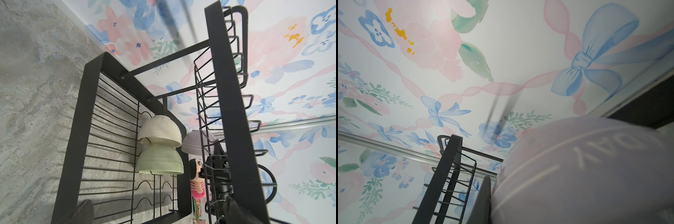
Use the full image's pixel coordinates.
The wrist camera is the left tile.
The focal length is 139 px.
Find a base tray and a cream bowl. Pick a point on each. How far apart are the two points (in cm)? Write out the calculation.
Base tray: pixel (73, 137), depth ≈ 19.3 cm
Cream bowl: pixel (160, 128), depth ≈ 30.7 cm
Difference across the image ≈ 12.2 cm
Depth difference = 30.7 - 19.3 = 11.4 cm
Total distance = √(difference across the image² + depth difference²) = √(12.2² + 11.4²) = 16.7 cm
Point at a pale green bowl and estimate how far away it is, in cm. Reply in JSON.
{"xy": [158, 159], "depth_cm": 28.4}
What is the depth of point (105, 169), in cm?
27.3
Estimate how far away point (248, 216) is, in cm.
7.6
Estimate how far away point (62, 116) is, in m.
0.22
